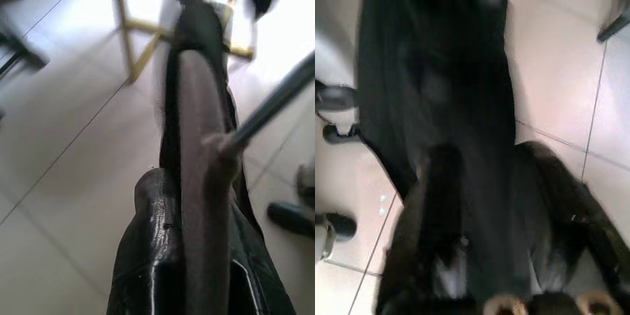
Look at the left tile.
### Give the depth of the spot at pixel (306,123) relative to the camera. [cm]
88.3 cm

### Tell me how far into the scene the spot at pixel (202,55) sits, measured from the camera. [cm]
9.2 cm

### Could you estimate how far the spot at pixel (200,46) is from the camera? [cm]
9.6 cm

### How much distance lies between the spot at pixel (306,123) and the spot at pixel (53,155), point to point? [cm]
86.3 cm

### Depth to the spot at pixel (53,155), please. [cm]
90.1 cm

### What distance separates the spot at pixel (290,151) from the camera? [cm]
85.6 cm

